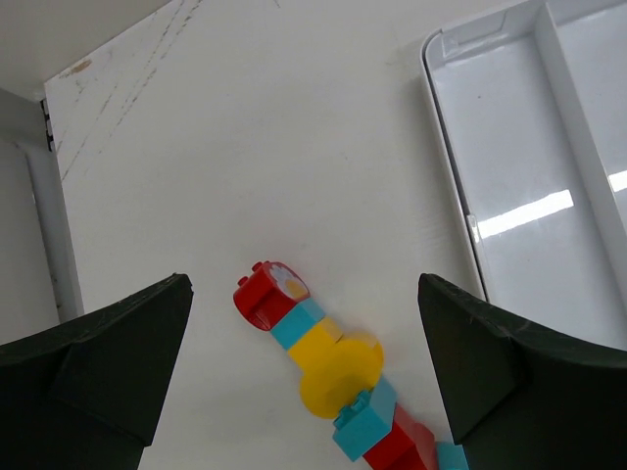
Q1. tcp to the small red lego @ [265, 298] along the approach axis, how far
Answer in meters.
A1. approx. 0.054 m

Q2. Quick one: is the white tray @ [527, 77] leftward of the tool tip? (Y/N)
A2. N

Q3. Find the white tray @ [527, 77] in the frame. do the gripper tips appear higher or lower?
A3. lower

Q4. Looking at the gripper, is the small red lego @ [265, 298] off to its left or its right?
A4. left

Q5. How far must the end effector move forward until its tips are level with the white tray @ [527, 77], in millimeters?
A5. approx. 181 mm

